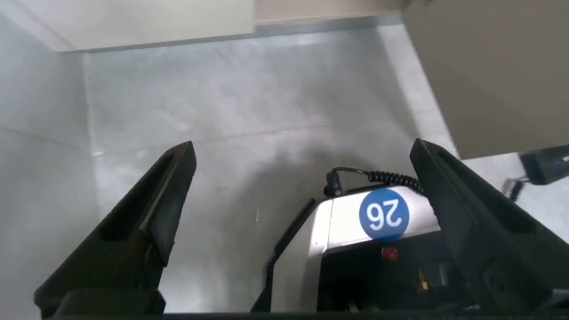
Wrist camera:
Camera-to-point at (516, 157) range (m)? about 0.852 meters
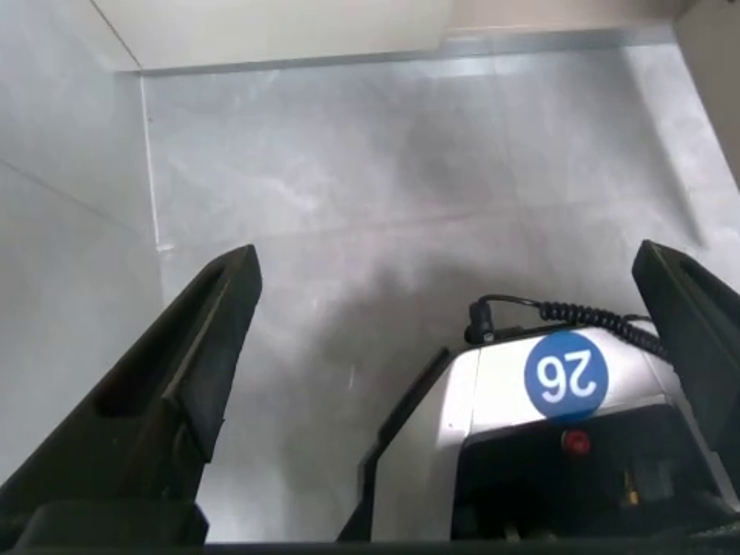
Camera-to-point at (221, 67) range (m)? about 0.795 meters
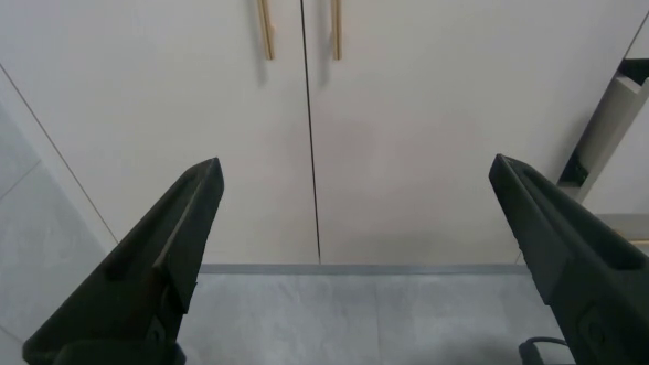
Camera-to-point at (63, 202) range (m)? about 0.637 meters
